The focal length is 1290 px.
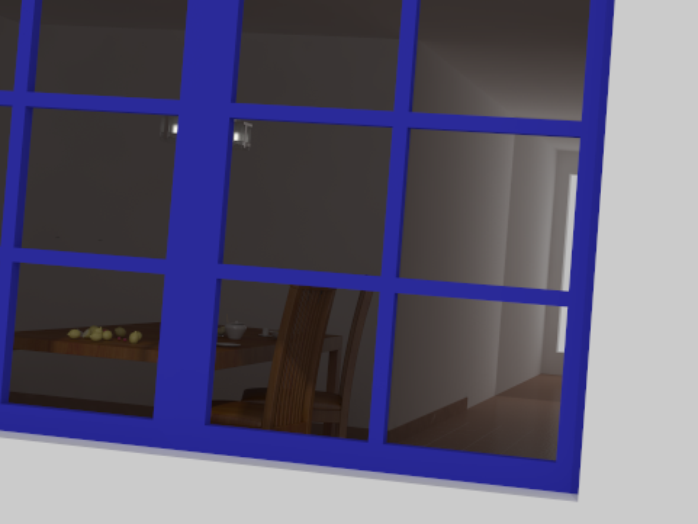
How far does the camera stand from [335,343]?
642 cm

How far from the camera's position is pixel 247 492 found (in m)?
2.60

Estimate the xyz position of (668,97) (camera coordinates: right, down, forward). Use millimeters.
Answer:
(600, -309, 2375)

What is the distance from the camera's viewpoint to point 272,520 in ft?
8.47

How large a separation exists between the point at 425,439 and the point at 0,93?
5.81m

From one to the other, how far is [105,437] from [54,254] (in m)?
0.40

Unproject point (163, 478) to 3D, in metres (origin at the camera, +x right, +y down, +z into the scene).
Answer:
(-0.37, 0.44, 2.65)

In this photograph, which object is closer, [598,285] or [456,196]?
[598,285]

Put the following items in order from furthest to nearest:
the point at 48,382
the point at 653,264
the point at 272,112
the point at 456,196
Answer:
the point at 456,196, the point at 48,382, the point at 272,112, the point at 653,264

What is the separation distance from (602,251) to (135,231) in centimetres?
625

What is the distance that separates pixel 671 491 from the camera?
7.75 feet

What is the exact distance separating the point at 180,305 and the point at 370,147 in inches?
208

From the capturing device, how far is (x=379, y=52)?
7940mm

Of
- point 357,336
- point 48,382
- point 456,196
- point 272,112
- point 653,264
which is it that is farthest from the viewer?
point 456,196

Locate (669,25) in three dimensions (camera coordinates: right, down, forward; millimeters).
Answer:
(604, -446, 2376)

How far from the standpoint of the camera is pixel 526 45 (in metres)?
7.73

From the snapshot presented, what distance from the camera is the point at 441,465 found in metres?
2.57

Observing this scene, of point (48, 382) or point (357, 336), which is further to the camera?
point (48, 382)

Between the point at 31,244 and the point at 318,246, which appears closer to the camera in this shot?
the point at 318,246

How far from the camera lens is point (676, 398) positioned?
2360 mm

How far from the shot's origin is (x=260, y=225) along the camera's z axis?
8142mm

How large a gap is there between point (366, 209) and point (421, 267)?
0.67 m

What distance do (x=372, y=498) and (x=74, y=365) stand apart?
623 cm
